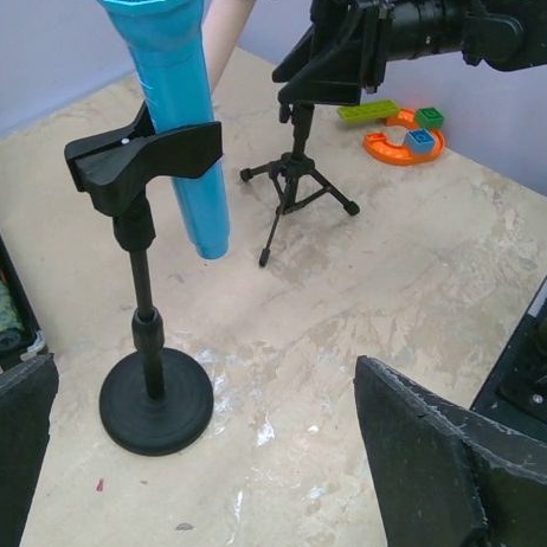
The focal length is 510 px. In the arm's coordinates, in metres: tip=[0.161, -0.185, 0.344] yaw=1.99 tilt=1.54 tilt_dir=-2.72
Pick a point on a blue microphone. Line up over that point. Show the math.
Blue microphone: at (156, 18)
Going straight down, the gripper lands: below the picture
Offset right in the picture ≈ -0.026 m
Offset up in the picture ≈ 0.141 m
Picture right, in the arm's axes = (cos(yaw), sin(yaw)) = (cos(1.99), sin(1.99)) = (-0.407, 0.913)
Picture up, in the arm's axes = (-sin(yaw), cos(yaw)) = (-0.913, -0.407)
Move = offset right · picture right + offset up · picture up = -0.026 · (-0.407, 0.913) + 0.141 · (-0.913, -0.407) = (-0.118, -0.081) m
New position = tip + move = (0.161, -0.185) + (-0.118, -0.081) = (0.043, -0.266) m
Distance to move = √((-0.118)² + (-0.081)²) = 0.143 m
Lined up before moving (within 0.02 m)? 0.143 ≥ 0.02, so no
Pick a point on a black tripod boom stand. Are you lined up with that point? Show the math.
Black tripod boom stand: at (156, 393)
Going straight down, the gripper lands: below the picture
Offset right in the picture ≈ -0.045 m
Offset up in the picture ≈ 0.149 m
Picture right, in the arm's axes = (cos(yaw), sin(yaw)) = (cos(1.99), sin(1.99)) = (-0.407, 0.913)
Picture up, in the arm's axes = (-sin(yaw), cos(yaw)) = (-0.913, -0.407)
Move = offset right · picture right + offset up · picture up = -0.045 · (-0.407, 0.913) + 0.149 · (-0.913, -0.407) = (-0.118, -0.102) m
New position = tip + move = (0.161, -0.185) + (-0.118, -0.102) = (0.043, -0.287) m
Distance to move = √((-0.118)² + (-0.102)²) = 0.156 m
Lined up (within 0.02 m)? 0.156 ≥ 0.02, so no
